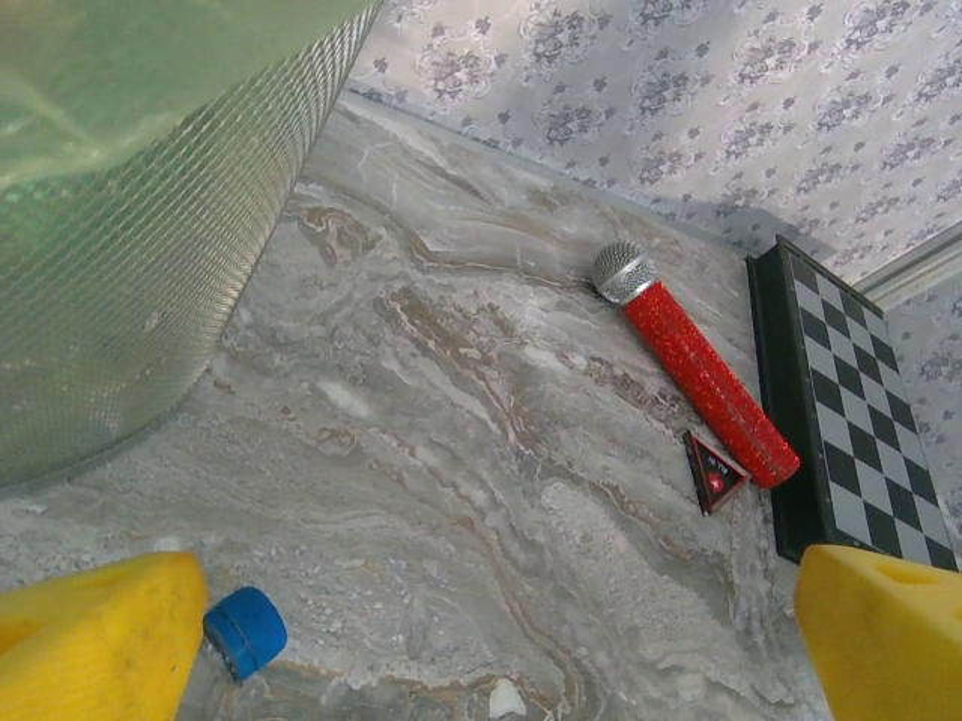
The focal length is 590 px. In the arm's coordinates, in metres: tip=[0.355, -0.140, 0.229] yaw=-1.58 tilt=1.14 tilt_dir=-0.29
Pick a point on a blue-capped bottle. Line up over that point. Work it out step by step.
Blue-capped bottle: at (241, 633)
Spot straight below the gripper: (236, 695)
Error right in the picture ~ -0.011 m
Error up in the picture ~ 0.017 m
Picture right, in the arm's axes = (cos(yaw), sin(yaw)) = (cos(-1.58), sin(-1.58)) = (-0.009, -1.000)
Picture up, in the arm's axes = (-sin(yaw), cos(yaw)) = (1.000, -0.009)
Move = error right * picture right + error up * picture up = -0.011 * (-0.009, -1.000) + 0.017 * (1.000, -0.009) = (0.017, 0.011) m
New position = tip + move = (0.355, -0.140) + (0.017, 0.011) = (0.372, -0.129) m
Distance to move = sqrt(0.017**2 + 0.011**2) = 0.02025 m
Already lined up (within 0.02 m)? 0.02025 >= 0.02, so no
